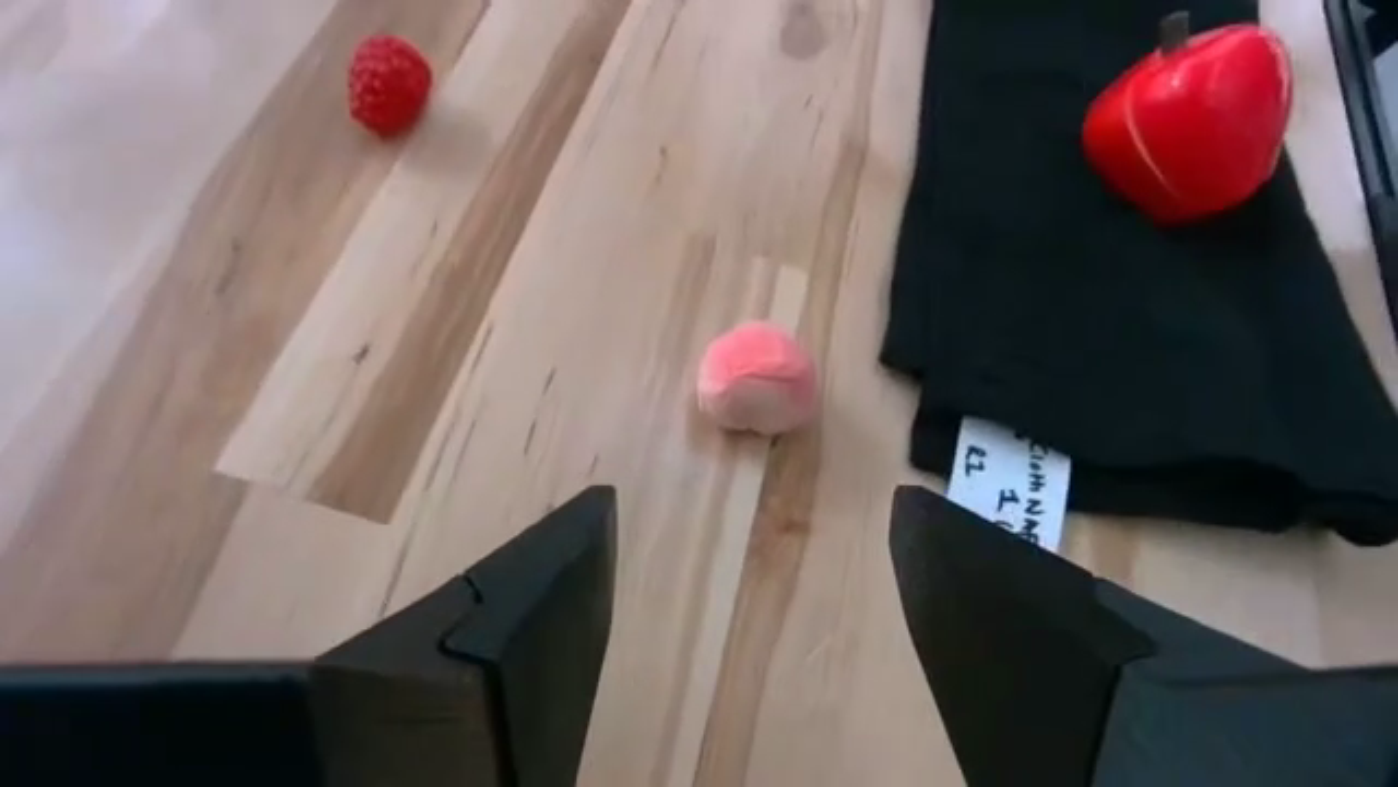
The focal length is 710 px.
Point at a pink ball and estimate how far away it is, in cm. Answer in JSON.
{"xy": [754, 368], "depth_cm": 17.7}
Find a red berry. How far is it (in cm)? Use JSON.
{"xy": [389, 73], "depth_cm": 20.4}
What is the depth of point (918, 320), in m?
0.219
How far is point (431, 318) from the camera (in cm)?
19.9
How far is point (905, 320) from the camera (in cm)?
21.9
